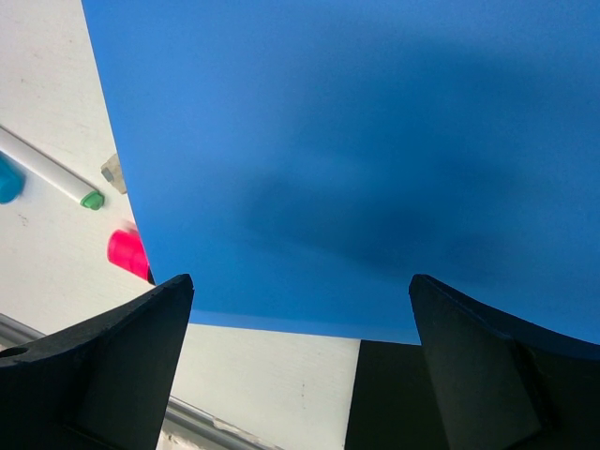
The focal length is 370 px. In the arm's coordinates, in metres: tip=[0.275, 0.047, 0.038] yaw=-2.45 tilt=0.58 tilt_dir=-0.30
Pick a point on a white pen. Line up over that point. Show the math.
White pen: pixel (13, 147)
Where the gripper would land: (325, 249)
Offset right in the picture ≈ -0.218 m
Offset up in the picture ≈ 0.040 m
Picture right, in the arm's axes = (cos(yaw), sin(yaw)) = (cos(-2.45), sin(-2.45)) = (-0.770, -0.638)
Picture up, in the arm's axes = (-sin(yaw), cos(yaw)) = (0.638, -0.770)
Move = offset right × picture right + offset up × picture up = -0.218 × (-0.770, -0.638) + 0.040 × (0.638, -0.770) = (0.193, 0.108) m
Goal = tip + move = (0.275, 0.047) + (0.193, 0.108) = (0.468, 0.155) m
Distance to move = √(0.193² + 0.108²) = 0.221 m
Lined up already (within 0.02 m)? 0.221 ≥ 0.02, so no
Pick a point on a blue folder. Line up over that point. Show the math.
Blue folder: pixel (322, 152)
Where the gripper would land: (325, 249)
Offset right in the picture ≈ -0.001 m
Offset up in the picture ≈ 0.047 m
Picture right, in the arm's axes = (cos(yaw), sin(yaw)) = (cos(-2.45), sin(-2.45)) = (-0.770, -0.638)
Picture up, in the arm's axes = (-sin(yaw), cos(yaw)) = (0.638, -0.770)
Move = offset right × picture right + offset up × picture up = -0.001 × (-0.770, -0.638) + 0.047 × (0.638, -0.770) = (0.031, -0.036) m
Goal = tip + move = (0.275, 0.047) + (0.031, -0.036) = (0.306, 0.011) m
Distance to move = √(0.031² + (-0.036)²) = 0.048 m
Lined up already (within 0.02 m)? 0.048 ≥ 0.02, so no
